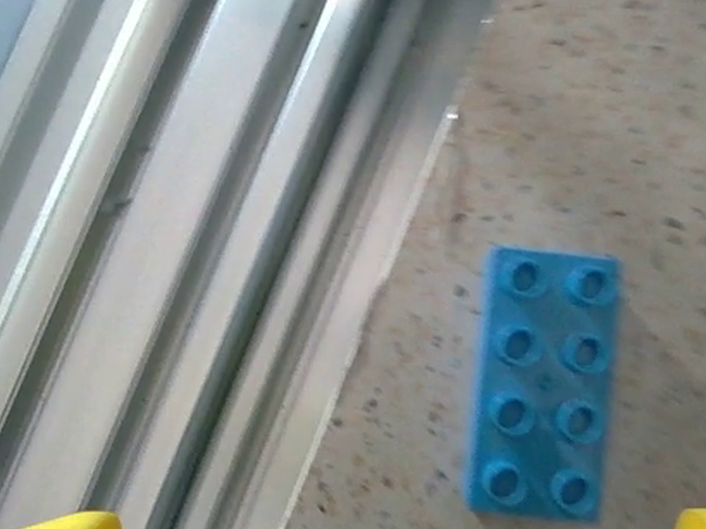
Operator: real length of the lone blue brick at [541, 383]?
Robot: 0.063 m
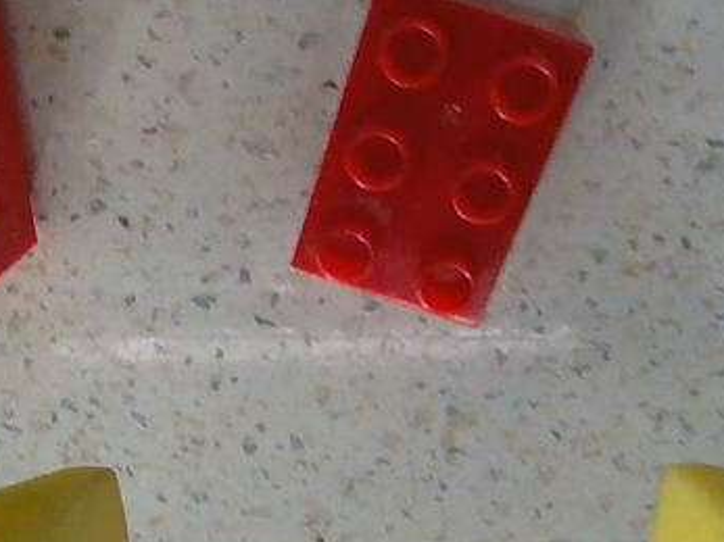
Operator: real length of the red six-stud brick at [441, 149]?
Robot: 0.047 m
